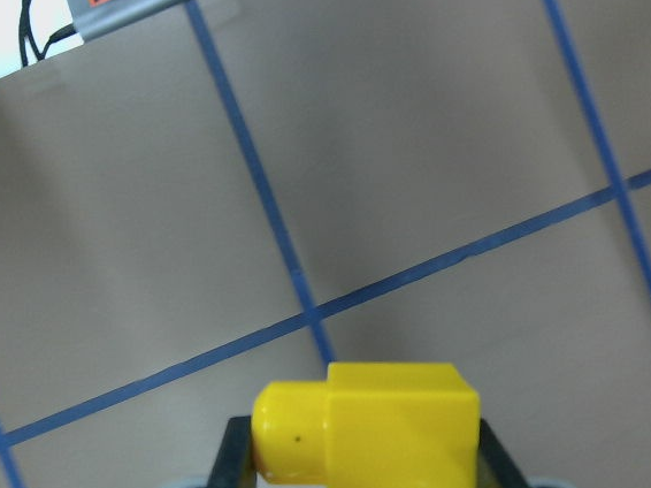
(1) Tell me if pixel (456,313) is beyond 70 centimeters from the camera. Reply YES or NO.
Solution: NO.
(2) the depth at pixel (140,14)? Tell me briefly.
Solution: I'd estimate 38.3 centimeters.
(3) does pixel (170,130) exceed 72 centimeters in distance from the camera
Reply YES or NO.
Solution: NO.
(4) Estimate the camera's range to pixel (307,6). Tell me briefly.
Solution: I'd estimate 38.2 centimeters.
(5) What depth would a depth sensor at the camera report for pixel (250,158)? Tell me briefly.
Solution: Estimated at 38.1 centimeters.
